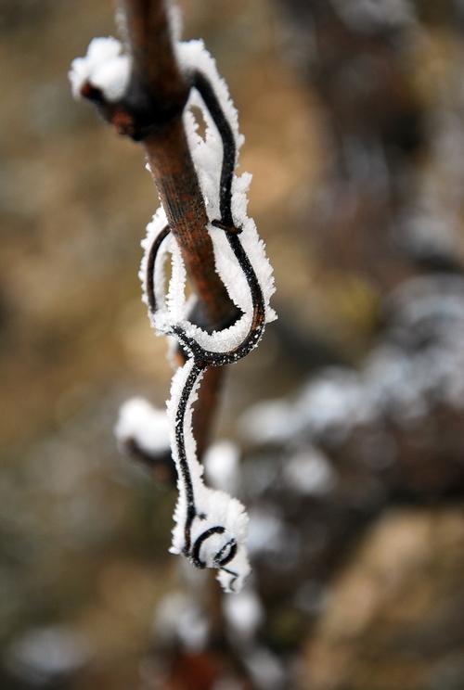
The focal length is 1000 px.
<question>I'm curious how long the curled tendril seen at [208, 356] is. Measure in mm. A rough figure will do.</question>
<answer>Roughly 83 mm.</answer>
<question>The curled tendril seen at [208, 356] — how wide is it in reality, in mm? A rough figure will do.</question>
<answer>I'd say 18 mm.</answer>
